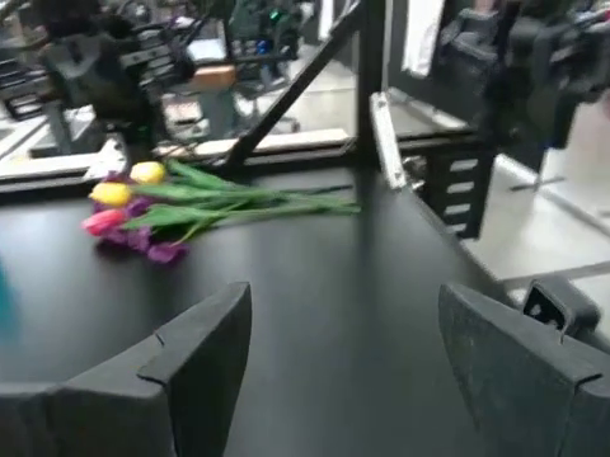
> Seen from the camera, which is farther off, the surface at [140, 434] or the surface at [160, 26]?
The surface at [160, 26].
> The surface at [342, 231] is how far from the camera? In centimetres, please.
50.2 cm.
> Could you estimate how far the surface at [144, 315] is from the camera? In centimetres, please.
38.7 cm.
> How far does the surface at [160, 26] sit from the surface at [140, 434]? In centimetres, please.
46.9 cm.
